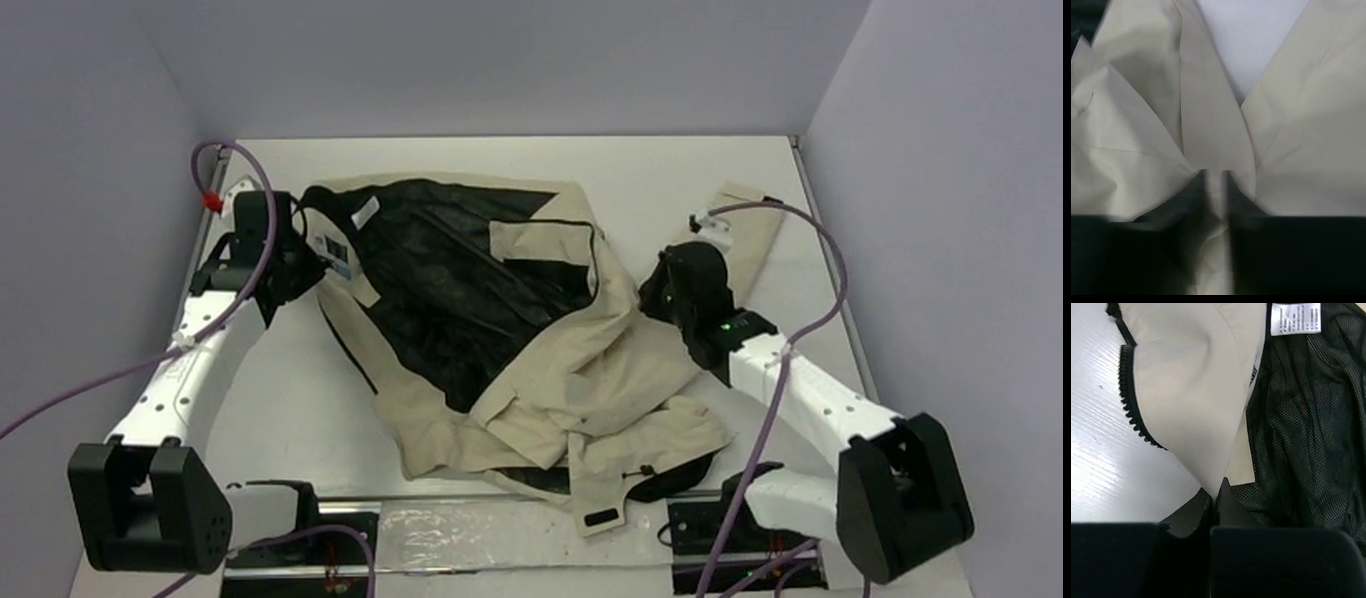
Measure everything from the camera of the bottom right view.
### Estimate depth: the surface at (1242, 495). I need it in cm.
The depth is 26.4 cm.

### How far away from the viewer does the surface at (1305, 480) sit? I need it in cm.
26.1 cm.

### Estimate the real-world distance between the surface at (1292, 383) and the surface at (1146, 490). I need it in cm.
Just about 20.9 cm.

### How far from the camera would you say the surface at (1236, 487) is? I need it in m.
It's roughly 0.265 m from the lens.

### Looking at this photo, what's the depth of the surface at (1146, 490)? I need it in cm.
Roughly 28.7 cm.

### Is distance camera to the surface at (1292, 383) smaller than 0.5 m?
yes

